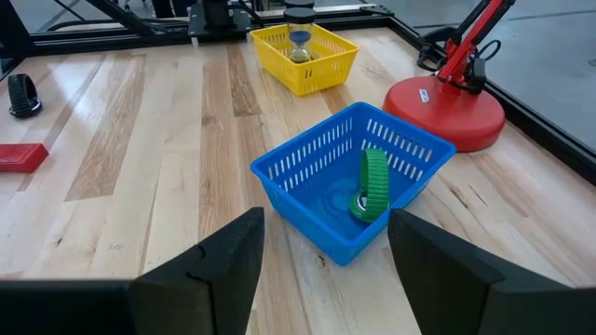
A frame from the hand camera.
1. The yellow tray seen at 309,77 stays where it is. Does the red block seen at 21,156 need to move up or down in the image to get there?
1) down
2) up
2
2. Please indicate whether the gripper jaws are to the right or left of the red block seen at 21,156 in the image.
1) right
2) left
1
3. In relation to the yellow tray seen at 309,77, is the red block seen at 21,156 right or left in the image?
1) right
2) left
2
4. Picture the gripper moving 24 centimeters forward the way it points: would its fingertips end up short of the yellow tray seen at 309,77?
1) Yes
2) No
1
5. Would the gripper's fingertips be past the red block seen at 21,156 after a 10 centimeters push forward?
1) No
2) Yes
1
